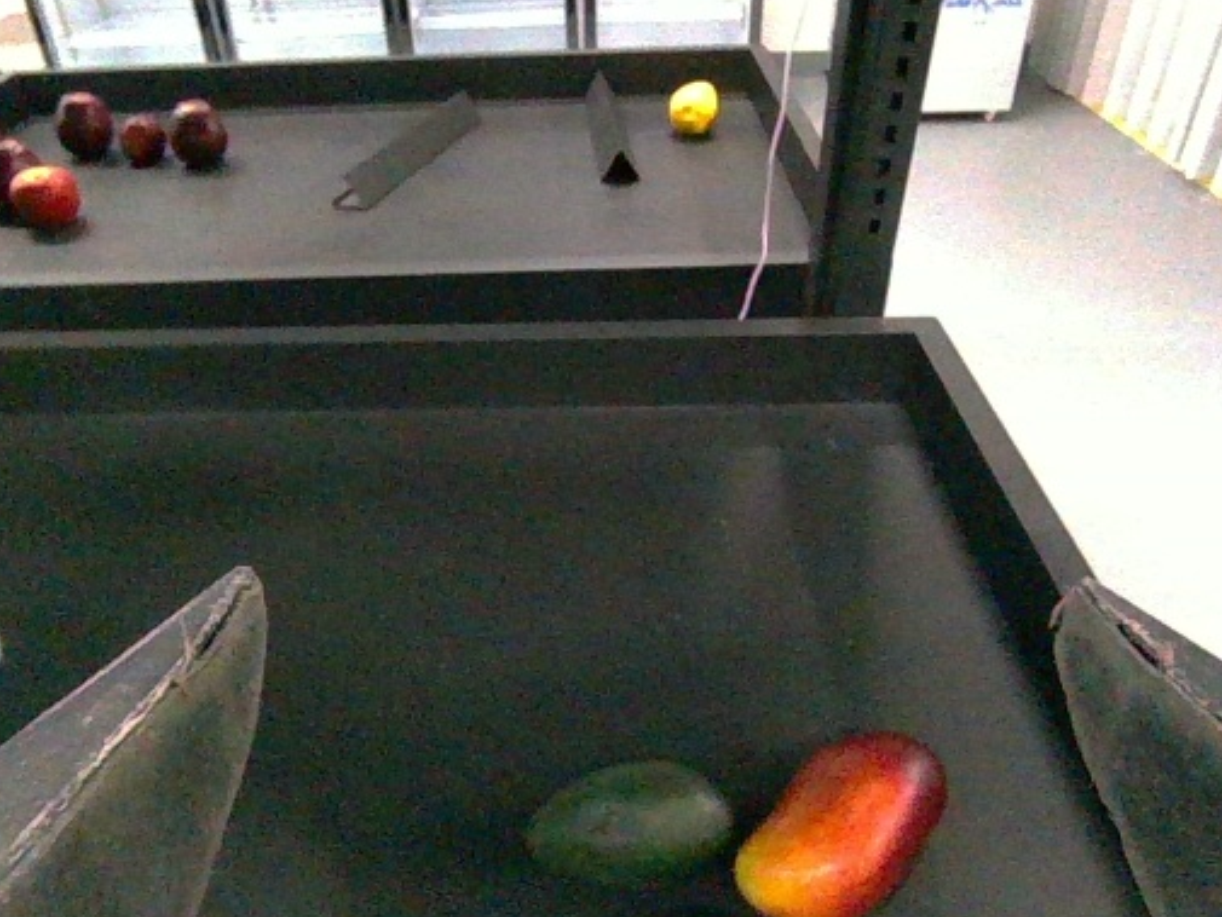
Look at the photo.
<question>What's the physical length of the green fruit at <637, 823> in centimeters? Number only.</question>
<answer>9.8</answer>
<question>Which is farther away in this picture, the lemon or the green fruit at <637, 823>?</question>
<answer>lemon</answer>
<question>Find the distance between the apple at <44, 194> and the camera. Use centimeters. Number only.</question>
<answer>116.4</answer>
